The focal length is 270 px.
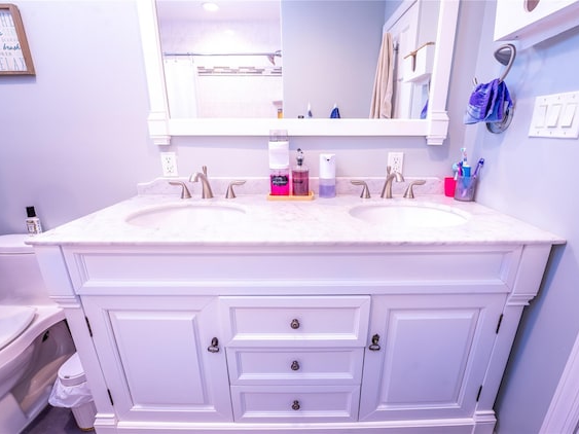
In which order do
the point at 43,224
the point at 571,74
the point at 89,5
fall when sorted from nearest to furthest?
the point at 571,74, the point at 89,5, the point at 43,224

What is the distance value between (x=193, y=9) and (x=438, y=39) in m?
0.97

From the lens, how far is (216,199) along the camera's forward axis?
1.19m

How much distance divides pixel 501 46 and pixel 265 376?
4.39 feet

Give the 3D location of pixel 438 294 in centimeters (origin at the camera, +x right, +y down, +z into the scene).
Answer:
(44, 23, 79)

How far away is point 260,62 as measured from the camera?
111 centimetres

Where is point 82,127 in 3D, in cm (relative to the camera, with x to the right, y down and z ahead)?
(-87, -38, 120)

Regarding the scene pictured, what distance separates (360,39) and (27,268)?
169 centimetres

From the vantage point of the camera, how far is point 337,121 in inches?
45.5

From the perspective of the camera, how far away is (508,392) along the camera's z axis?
0.92 meters

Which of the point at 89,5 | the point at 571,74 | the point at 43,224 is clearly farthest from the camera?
the point at 43,224

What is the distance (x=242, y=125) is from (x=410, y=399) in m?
1.21

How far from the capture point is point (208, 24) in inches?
43.3

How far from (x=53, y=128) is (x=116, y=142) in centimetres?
25

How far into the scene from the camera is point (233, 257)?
77cm

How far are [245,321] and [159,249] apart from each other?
33 centimetres

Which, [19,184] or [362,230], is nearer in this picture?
[362,230]

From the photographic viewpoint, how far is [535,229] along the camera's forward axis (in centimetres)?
77

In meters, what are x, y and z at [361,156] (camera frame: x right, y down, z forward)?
(0.32, -0.27, 1.21)

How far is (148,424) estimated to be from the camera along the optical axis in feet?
3.32

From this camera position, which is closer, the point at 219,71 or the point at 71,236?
the point at 71,236

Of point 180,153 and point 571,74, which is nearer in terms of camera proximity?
point 571,74

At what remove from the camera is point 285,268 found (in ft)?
2.56
